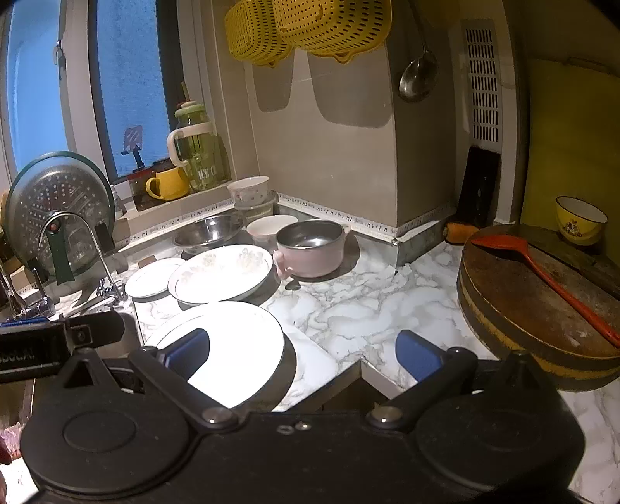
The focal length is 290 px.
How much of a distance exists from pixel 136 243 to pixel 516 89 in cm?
93.9

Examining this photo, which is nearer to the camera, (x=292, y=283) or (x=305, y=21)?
(x=305, y=21)

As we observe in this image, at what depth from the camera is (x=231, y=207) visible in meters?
0.791

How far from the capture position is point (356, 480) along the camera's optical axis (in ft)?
0.128

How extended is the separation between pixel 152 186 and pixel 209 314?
17.88 inches

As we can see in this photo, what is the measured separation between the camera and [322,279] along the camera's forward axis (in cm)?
51.8

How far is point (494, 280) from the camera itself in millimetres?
343

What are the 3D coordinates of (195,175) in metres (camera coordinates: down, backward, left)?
(-0.237, -0.719, 0.292)

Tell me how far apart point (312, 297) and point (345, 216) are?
0.206 m

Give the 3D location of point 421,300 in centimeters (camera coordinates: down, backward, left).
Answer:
(5.8, -43.0, -18.6)

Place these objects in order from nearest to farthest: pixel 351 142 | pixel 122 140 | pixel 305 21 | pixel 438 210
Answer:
pixel 305 21 → pixel 351 142 → pixel 438 210 → pixel 122 140

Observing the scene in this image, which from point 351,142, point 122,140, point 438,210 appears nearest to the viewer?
point 351,142

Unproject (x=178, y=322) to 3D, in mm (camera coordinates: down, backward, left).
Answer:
(88, -401, 189)

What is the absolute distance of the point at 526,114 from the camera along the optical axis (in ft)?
1.359

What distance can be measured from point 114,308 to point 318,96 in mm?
621

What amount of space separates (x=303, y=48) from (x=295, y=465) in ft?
1.814

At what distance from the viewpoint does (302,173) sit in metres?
0.657

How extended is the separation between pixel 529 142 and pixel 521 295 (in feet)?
1.304

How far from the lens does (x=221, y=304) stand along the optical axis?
424mm

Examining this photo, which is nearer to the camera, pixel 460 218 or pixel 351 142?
pixel 351 142

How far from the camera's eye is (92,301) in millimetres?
547

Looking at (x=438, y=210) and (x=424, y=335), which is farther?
(x=438, y=210)

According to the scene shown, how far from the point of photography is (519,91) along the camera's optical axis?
0.377 m
